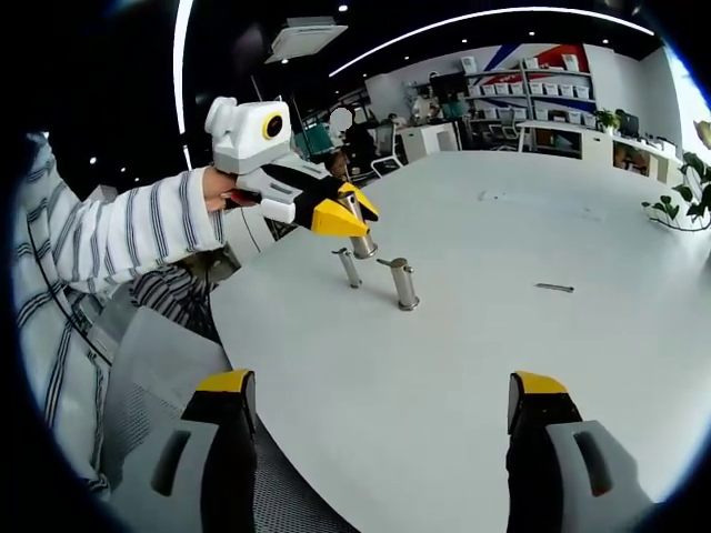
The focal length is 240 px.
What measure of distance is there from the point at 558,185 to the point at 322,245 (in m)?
0.627

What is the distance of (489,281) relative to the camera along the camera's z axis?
0.914 ft

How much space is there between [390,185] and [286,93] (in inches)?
68.81

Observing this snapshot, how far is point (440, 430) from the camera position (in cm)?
15.8

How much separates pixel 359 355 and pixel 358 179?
231.5 cm

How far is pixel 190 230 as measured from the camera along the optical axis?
0.681 feet

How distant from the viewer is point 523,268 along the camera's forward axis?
0.903ft

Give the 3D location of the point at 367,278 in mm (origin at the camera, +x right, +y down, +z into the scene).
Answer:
(-6, 9, 363)

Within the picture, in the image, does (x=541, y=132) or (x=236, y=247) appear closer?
(x=236, y=247)

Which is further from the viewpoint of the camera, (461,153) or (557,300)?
(461,153)

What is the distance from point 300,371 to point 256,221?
203.5cm

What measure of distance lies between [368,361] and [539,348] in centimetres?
18.1

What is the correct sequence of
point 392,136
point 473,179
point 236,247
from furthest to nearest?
point 392,136 → point 236,247 → point 473,179

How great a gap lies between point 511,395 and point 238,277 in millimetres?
598

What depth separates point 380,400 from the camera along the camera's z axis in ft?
0.654

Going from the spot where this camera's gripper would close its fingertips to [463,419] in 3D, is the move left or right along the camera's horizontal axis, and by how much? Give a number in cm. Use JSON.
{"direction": "right", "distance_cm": 7.4}

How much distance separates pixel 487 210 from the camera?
0.430 meters

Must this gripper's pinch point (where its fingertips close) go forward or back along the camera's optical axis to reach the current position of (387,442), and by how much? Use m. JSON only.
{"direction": "forward", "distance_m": 0.037}

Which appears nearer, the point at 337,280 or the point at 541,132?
the point at 337,280

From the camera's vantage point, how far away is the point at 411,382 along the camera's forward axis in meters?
0.206

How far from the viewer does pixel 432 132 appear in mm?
3136

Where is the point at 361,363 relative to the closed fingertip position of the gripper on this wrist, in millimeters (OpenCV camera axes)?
(-14, 37, 115)

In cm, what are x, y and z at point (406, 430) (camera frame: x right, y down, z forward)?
(3.0, 13.5, 16.7)

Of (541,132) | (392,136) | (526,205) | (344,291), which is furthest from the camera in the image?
(541,132)

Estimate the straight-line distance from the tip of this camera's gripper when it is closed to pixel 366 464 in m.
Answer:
0.102

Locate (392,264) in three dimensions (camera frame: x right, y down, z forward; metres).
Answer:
(0.024, -0.008, 0.258)

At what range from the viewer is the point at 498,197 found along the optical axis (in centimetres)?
46.7
